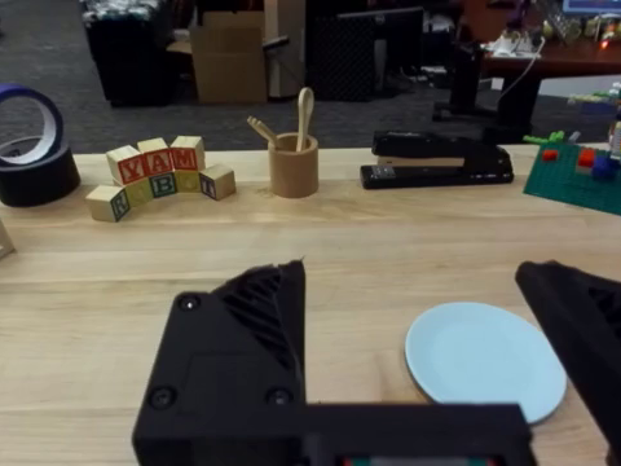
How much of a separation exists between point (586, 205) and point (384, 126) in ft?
8.010

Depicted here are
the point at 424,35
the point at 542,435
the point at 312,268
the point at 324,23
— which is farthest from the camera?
the point at 424,35

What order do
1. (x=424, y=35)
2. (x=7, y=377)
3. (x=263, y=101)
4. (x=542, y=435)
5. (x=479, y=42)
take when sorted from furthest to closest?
(x=424, y=35), (x=263, y=101), (x=479, y=42), (x=7, y=377), (x=542, y=435)

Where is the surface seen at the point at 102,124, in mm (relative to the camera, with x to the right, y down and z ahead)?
(-1315, -683, 2976)

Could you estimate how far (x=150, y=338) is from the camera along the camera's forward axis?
1.266ft

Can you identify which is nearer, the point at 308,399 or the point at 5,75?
the point at 308,399

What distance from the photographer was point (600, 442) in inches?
12.18

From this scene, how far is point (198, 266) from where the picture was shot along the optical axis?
461mm

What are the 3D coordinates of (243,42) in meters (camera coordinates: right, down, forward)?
(-0.415, -1.186, 2.939)

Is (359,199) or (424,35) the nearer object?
(359,199)

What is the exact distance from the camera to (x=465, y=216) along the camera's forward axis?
0.525 meters

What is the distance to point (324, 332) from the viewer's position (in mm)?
389

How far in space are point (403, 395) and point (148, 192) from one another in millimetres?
372

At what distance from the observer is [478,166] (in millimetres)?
571

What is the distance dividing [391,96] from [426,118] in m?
0.405

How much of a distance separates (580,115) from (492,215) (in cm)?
291.3

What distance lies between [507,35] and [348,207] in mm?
1149

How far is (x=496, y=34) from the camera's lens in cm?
160.9

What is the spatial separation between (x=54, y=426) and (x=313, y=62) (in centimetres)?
307.9

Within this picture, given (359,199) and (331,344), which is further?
(359,199)

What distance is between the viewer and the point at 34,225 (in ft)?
1.703

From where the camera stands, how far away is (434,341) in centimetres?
37.6

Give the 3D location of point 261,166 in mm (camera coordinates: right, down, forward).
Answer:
(-65, -88, 626)
